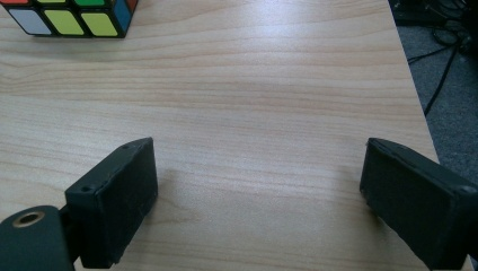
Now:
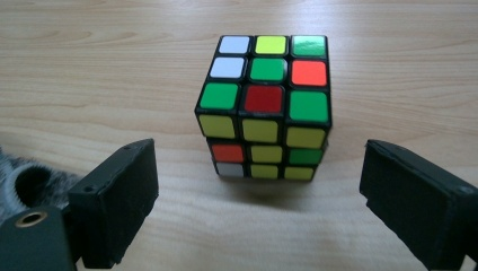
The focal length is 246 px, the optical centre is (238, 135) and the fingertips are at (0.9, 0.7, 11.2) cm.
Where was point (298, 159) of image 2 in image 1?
[83, 1]
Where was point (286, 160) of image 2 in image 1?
[72, 1]
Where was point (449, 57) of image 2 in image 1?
out of view
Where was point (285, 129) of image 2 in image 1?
out of view
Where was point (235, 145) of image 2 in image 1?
out of view
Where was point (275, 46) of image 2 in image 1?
out of view
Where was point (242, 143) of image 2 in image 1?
out of view
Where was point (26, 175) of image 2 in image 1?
out of view
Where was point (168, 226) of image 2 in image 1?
out of view
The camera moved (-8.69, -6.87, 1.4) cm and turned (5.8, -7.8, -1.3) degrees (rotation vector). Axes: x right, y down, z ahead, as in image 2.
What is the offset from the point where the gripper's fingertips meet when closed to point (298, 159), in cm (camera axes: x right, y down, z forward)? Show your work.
Same point in image 1: (83, 1)
Lens distortion: small
Corrected for the turn = (83, 1) rotated by (-5.8, 7.8, 1.3) degrees = (134, 37)
Disparity in x = 134 - 298 = -164 px
Pixels from centre = 134 - 238 = -104 px
Depth = (focal length × move right - pixels from centre × move ahead) / disparity = (246 × (-8.69) - (-104) × 1.4) / (-164) = (-2137.74 - (-145.6)) / (-164) = -1992.14 / (-164) = 12.1 cm
Right of the camera = (x - centre x) × depth / focal length = (298 - 238) × 12.1 / 246 = 3.0 cm
Down from the camera = (y - centre y) × depth / focal length = (159 - 135) × 12.1 / 246 = 1.2 cm
Offset = (right, down, depth) - fingertips = (3.0, 1.2, 12.1) - (0.9, 0.7, 11.2) = (2.1, 0.5, 0.9) cm
Is that point where the fingertips would close? maybe
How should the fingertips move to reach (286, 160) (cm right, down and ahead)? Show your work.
Same point in image 1: (72, 1)
Lens distortion: small
Corrected for the turn = (72, 1) rotated by (-5.8, 7.8, 1.3) degrees = (125, 37)
Disparity in x = 125 - 286 = -161 px
Pixels from centre = 125 - 238 = -113 px
Depth = (focal length × move right - pixels from centre × move ahead) / disparity = (246 × (-8.69) - (-113) × 1.4) / (-161) = (-2137.74 - (-158.2)) / (-161) = -1979.54 / (-161) = 12.3 cm
Right of the camera = (x - centre x) × depth / focal length = (286 - 238) × 12.3 / 246 = 2.4 cm
Down from the camera = (y - centre y) × depth / focal length = (160 - 135) × 12.3 / 246 = 1.2 cm
Offset = (right, down, depth) - fingertips = (2.4, 1.2, 12.3) - (0.9, 0.7, 11.2) = (1.5, 0.5, 1.1) cm
Is that point where the fingertips would close? maybe
